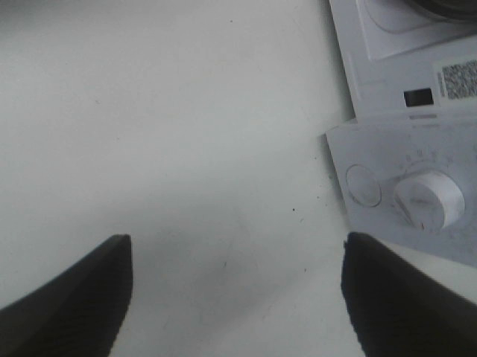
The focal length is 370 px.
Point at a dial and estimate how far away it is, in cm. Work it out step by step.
Position in the image: (428, 201)
Opposite edges: (407, 216), (453, 181)
Size in the image = √((453 - 407)² + (216 - 181)²) = 58 px
Physical size ≈ 3.4 cm
Distance = focal length · physical size / size in the image = 370 · 3.4 / 58 = 21.7 cm
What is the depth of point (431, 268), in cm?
39.1
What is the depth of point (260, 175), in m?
0.305
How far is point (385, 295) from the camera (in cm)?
9.3
